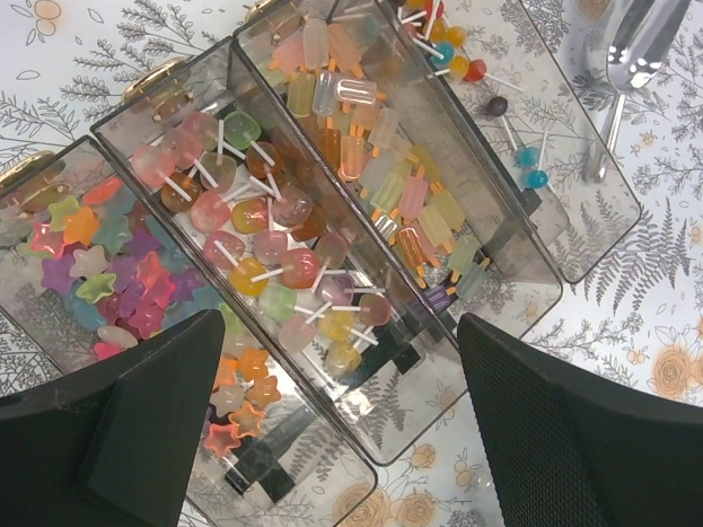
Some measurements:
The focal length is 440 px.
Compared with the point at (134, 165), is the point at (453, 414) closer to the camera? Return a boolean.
False
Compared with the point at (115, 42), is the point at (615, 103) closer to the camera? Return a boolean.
False
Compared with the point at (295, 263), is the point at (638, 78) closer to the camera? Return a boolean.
False
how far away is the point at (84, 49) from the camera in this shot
~0.249 m
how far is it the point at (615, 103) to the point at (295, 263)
~0.286 m
